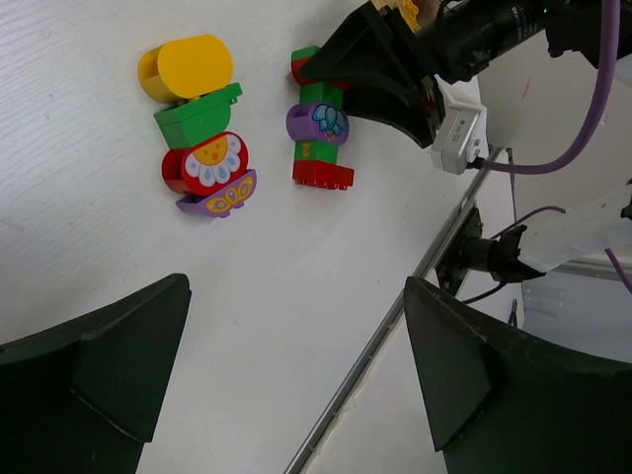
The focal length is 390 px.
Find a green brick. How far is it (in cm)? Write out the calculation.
Pixel: (306, 150)
Edges: (295, 150), (337, 153)
Size in pixels = sqrt((337 - 295)^2 + (153 - 150)^2) = 42 px
Real size: about 4.3 cm
Distance from the camera = focal length * real size / size in pixels = 390 * 4.3 / 42 = 39.9 cm
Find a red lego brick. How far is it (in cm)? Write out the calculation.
Pixel: (314, 173)
Edges: (321, 186), (325, 162)
Size in pixels = sqrt((325 - 321)^2 + (186 - 162)^2) = 24 px
Real size: about 2.5 cm
Distance from the camera = focal length * real size / size in pixels = 390 * 2.5 / 24 = 40.6 cm
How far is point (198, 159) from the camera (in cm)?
28.9
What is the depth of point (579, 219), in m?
0.513
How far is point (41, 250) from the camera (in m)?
0.249
